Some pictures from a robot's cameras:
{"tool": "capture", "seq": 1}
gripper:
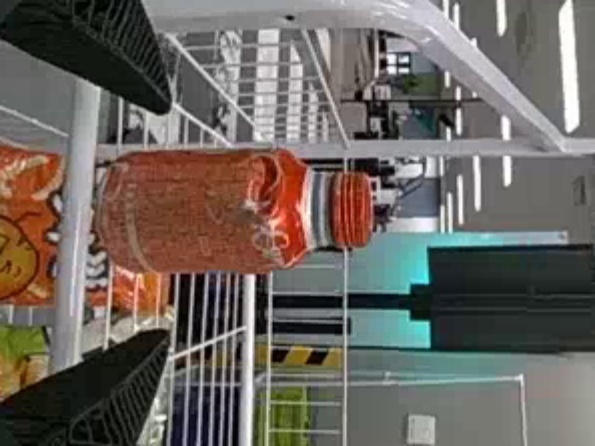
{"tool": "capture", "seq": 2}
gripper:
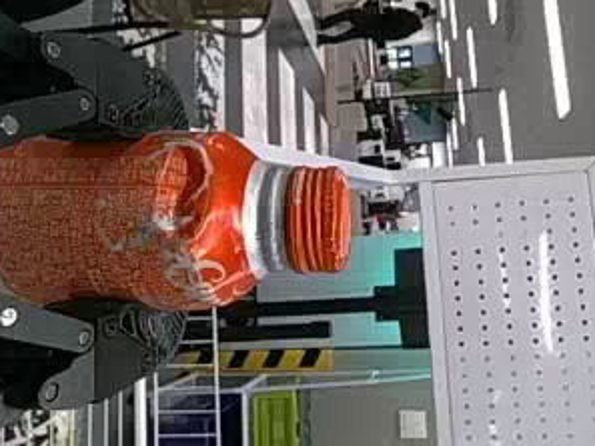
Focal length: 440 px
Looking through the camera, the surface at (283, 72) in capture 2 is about 454.1cm away.
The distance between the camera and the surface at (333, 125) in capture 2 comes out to 672.2cm.
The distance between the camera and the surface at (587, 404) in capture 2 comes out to 40.7cm.
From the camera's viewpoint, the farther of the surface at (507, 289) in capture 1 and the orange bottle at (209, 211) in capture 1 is the surface at (507, 289) in capture 1.
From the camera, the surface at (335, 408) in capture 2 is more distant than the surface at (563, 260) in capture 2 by 163.8cm.
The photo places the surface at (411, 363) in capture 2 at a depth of 198.9cm.
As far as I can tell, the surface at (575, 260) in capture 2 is 41.9cm from the camera.
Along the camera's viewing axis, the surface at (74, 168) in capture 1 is 20.5cm out.
